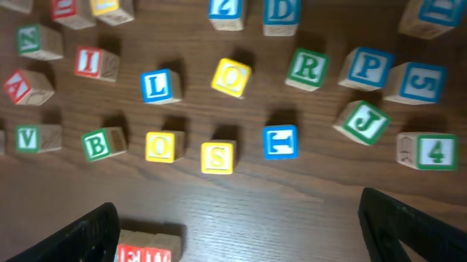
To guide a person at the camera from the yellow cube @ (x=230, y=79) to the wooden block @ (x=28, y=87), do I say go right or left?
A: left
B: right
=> A: left
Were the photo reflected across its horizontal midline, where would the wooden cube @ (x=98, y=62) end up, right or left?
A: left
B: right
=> A: left
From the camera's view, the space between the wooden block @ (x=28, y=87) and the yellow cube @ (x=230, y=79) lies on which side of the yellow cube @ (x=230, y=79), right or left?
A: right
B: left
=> B: left
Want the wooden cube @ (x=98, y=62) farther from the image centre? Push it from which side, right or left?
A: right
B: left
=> A: right
